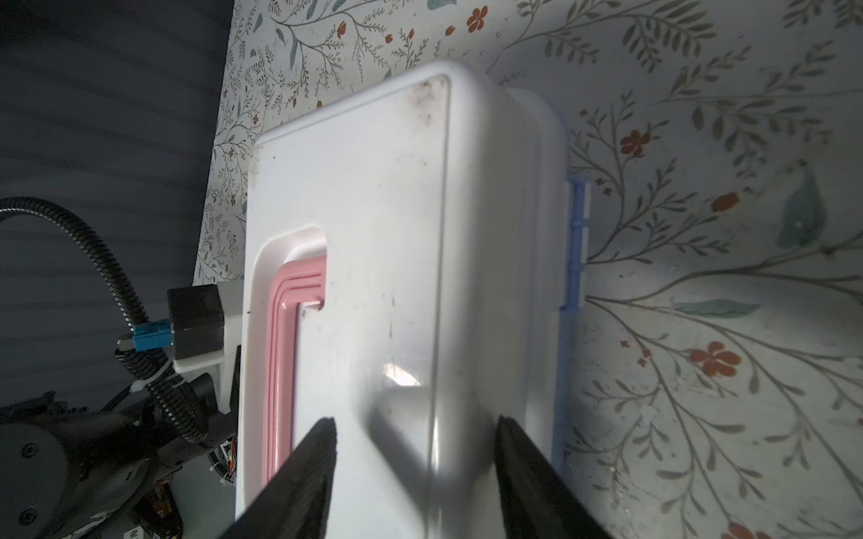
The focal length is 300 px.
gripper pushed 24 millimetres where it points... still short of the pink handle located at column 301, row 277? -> yes
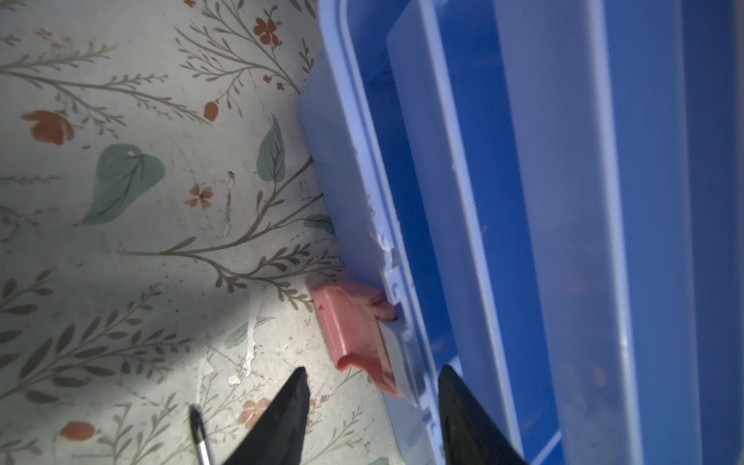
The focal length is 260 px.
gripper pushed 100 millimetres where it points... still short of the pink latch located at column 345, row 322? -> no
